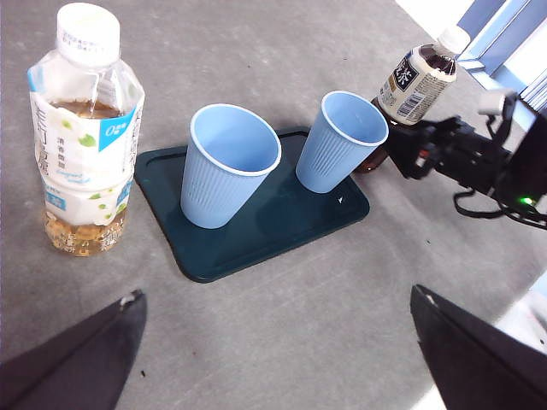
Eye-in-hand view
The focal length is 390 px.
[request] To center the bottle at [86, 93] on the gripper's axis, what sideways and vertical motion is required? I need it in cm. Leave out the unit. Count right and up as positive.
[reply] [-11.0, 5.3]
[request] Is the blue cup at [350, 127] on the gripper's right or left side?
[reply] right
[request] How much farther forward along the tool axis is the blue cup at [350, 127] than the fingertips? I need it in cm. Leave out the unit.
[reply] 38.2
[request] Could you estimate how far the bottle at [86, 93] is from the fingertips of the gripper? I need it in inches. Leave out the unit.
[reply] 6.8
